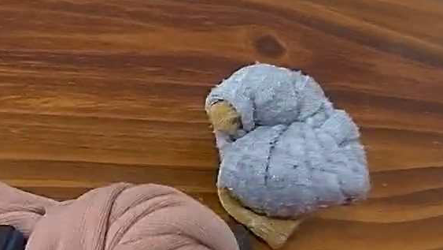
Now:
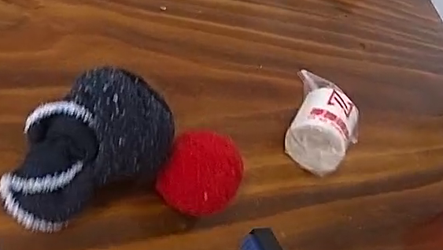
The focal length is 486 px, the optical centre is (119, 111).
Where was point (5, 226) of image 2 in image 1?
out of view
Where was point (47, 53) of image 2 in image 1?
out of view
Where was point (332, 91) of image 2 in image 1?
out of view
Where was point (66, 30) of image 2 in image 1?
out of view
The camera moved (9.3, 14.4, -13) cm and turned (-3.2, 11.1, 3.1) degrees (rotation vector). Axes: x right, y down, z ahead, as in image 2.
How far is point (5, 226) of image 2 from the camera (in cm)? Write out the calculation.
In image 1: out of view, so can't triangulate
Estimated depth ≈ 20.6 cm
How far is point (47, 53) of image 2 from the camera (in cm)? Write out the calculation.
In image 1: out of view, so can't triangulate
Estimated depth ≈ 26.0 cm
